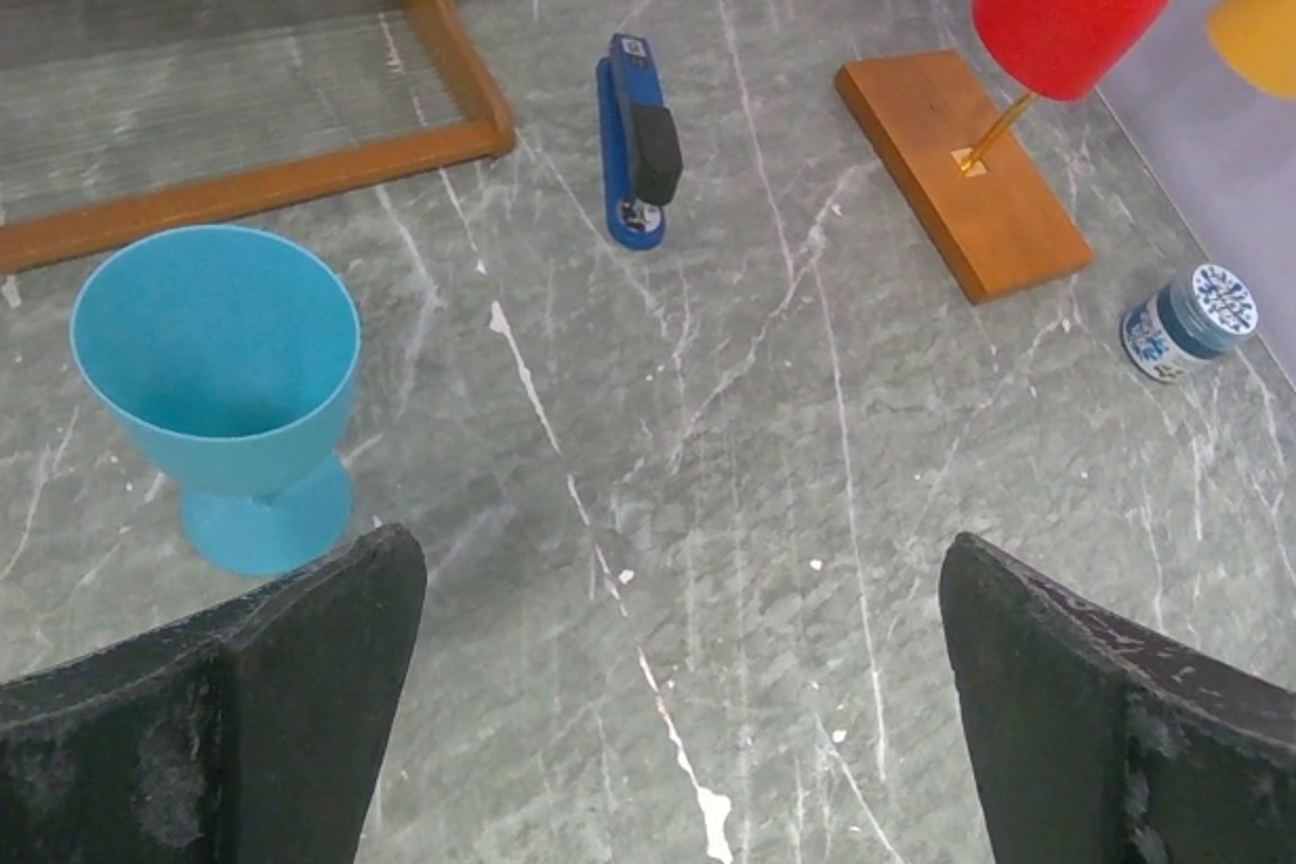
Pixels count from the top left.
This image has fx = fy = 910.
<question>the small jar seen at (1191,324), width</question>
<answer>62 millimeters, roughly.</answer>
